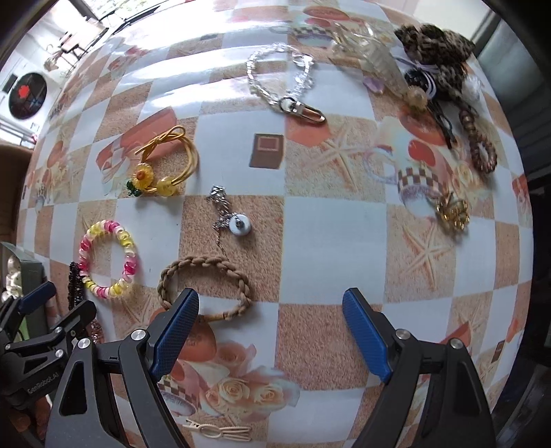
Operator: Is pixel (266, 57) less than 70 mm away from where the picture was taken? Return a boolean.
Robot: false
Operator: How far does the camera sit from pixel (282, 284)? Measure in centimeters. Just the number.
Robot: 11.9
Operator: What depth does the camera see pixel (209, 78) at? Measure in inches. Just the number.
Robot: 5.4
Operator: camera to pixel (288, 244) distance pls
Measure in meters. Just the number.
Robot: 0.121
